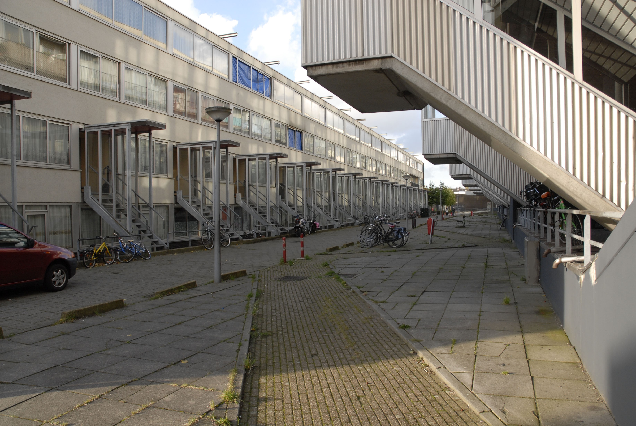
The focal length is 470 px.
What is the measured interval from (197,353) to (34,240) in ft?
17.7

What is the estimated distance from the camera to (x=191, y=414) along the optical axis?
3.59m

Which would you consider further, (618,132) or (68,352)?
(618,132)

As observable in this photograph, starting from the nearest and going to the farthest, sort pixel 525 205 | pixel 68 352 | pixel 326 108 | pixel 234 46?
pixel 68 352 < pixel 525 205 < pixel 234 46 < pixel 326 108

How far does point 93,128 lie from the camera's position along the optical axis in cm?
1562

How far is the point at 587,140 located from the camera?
630cm

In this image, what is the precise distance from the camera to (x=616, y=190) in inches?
240

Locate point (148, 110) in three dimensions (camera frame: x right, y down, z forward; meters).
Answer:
(-6.82, -4.11, 18.75)

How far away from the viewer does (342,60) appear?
775 centimetres

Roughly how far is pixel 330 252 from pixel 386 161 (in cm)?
4496

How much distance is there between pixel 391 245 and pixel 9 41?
1420 centimetres

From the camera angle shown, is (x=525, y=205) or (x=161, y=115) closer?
(x=525, y=205)

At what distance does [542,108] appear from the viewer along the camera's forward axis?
6602mm

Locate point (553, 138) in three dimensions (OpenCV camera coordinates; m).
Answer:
(3.28, -1.04, 6.50)

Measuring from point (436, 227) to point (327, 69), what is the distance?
26.5 m

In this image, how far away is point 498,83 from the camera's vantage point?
691 cm

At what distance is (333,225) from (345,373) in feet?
96.8

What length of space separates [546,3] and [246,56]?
2114 centimetres

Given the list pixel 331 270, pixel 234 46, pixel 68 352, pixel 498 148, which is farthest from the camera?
pixel 234 46

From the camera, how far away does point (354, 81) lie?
328 inches

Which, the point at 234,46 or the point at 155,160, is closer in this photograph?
the point at 155,160

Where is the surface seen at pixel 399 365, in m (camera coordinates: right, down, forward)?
(0.84, 1.57, 4.79)

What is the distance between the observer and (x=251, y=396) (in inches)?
160
